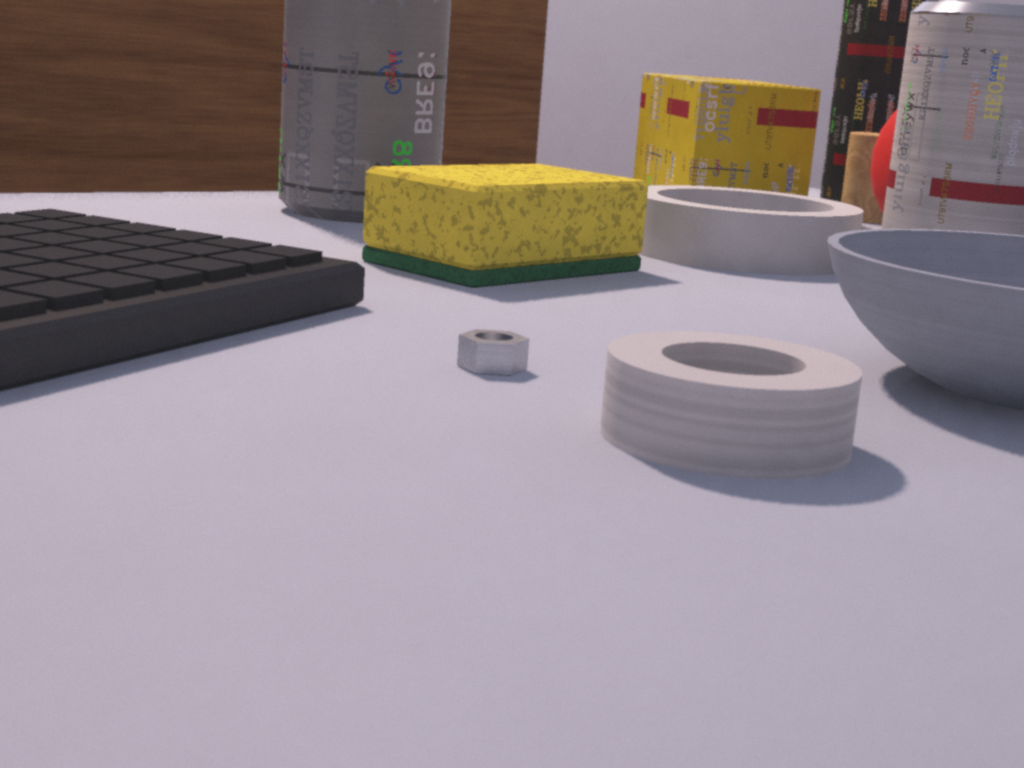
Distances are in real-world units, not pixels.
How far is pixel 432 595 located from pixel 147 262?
0.680ft

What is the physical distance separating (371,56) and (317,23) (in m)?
0.027

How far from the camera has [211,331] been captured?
1.225 feet

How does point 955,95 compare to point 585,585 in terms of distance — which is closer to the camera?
point 585,585

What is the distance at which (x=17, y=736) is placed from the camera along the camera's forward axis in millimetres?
167

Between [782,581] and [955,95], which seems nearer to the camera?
[782,581]

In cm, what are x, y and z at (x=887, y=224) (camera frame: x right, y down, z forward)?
(15.4, -6.5, 57.7)

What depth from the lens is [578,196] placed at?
0.511 meters

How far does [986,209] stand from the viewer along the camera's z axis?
1.780ft

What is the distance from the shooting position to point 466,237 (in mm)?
481

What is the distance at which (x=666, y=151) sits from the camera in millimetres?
792

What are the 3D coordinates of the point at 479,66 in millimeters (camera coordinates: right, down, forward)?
(-27, -260, 1154)

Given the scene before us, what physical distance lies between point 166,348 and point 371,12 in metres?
0.281

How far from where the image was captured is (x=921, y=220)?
0.557 metres

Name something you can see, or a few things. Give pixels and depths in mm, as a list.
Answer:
- box (726, 133): 741 mm

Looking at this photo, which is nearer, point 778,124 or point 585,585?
point 585,585

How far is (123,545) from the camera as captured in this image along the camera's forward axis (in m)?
0.229

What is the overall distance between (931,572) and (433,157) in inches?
16.74
